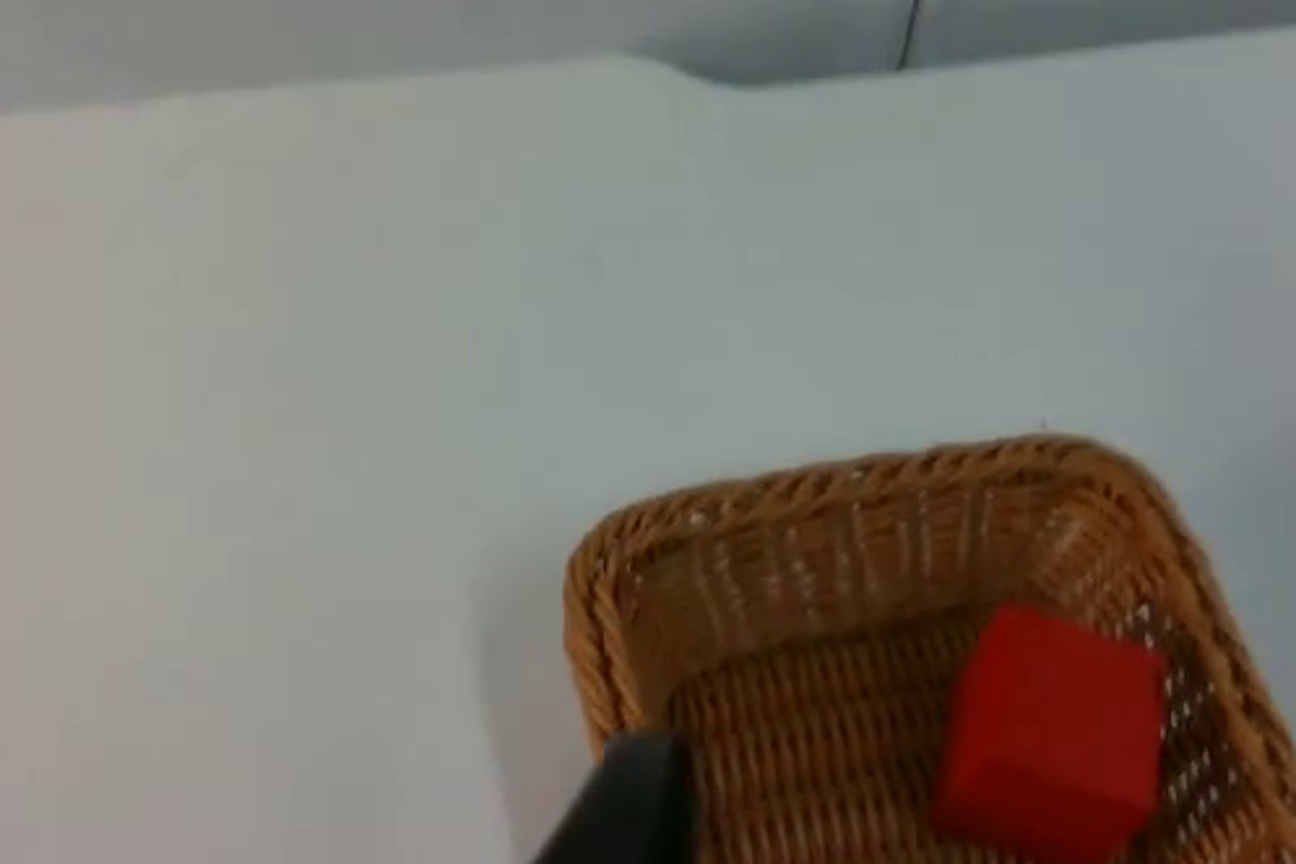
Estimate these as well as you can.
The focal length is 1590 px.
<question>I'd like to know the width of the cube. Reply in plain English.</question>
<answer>The cube is roughly 62 millimetres across.</answer>
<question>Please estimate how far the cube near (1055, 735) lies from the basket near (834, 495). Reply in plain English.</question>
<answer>The distance separating the cube and the basket is roughly 94 millimetres.</answer>
